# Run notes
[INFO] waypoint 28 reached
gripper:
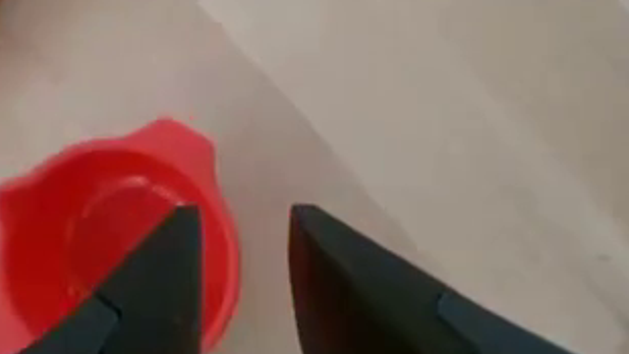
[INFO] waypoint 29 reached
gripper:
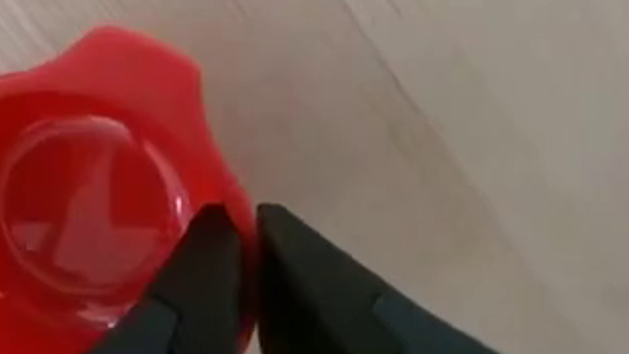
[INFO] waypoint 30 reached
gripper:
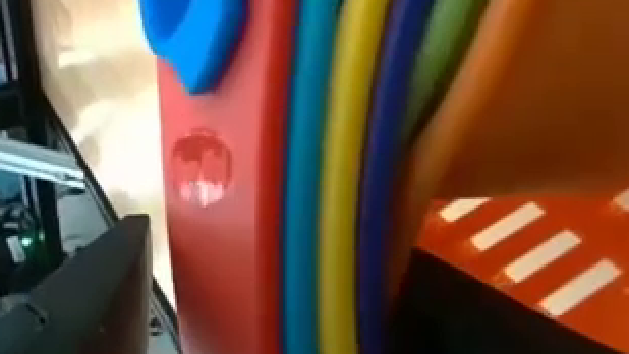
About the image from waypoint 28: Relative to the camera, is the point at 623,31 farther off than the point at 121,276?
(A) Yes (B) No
A
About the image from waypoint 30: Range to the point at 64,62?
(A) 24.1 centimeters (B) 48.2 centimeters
B
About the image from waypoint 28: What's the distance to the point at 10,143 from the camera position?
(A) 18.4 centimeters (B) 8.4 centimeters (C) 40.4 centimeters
A
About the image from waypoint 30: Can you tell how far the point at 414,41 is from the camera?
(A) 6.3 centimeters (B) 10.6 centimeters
A
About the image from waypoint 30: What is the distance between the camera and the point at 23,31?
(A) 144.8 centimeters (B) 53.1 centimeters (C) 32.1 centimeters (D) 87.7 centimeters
B
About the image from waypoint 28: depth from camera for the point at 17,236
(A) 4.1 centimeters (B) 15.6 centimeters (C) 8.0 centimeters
B
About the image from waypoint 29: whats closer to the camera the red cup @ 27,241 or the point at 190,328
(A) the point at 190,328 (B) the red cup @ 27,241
A
